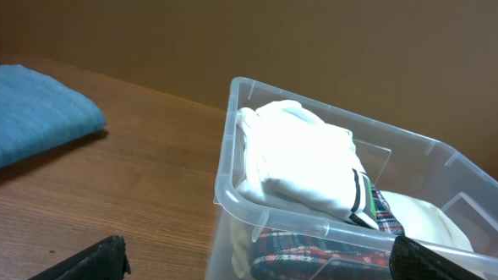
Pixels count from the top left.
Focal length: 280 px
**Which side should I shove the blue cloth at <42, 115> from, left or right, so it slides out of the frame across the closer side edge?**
right

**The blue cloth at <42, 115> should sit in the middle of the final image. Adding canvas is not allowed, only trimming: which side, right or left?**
right

